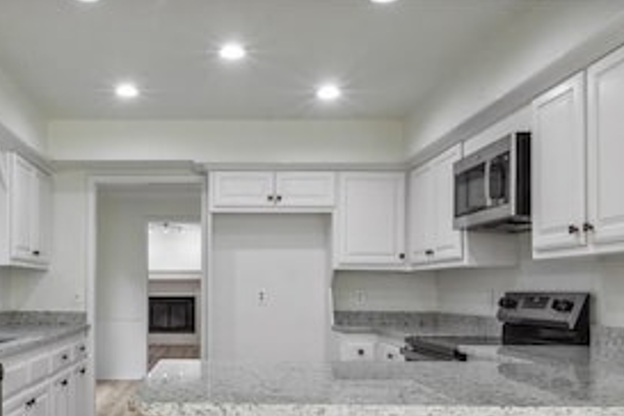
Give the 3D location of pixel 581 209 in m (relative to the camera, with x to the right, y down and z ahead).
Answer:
(1.05, 0.02, 2.80)

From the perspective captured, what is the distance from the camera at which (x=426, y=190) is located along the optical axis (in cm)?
472

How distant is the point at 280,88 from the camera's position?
4.42 m

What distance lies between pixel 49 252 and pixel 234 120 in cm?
174

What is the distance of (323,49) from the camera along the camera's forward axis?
3.80 meters

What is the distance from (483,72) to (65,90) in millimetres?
2546

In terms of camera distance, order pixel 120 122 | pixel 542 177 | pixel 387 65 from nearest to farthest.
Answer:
pixel 542 177 → pixel 387 65 → pixel 120 122

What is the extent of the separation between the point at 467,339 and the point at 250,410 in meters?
2.64

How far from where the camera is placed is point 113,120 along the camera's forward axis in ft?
16.3

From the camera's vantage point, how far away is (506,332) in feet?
11.9

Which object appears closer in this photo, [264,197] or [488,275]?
[488,275]

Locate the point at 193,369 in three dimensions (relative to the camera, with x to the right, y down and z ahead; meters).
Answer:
(-0.36, 0.48, 1.93)

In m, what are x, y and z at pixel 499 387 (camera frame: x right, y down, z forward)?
(0.49, 0.48, 1.78)

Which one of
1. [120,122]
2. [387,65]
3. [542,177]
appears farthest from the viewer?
[120,122]

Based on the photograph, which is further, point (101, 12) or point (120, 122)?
point (120, 122)

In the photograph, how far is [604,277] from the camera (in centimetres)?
310

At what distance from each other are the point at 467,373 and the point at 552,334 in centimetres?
133

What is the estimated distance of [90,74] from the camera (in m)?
4.03

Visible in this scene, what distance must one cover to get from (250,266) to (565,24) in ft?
10.8

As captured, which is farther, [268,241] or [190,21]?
[268,241]

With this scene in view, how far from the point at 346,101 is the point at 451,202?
108 centimetres

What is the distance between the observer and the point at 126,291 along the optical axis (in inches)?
305

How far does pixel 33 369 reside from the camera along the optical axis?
3513 mm
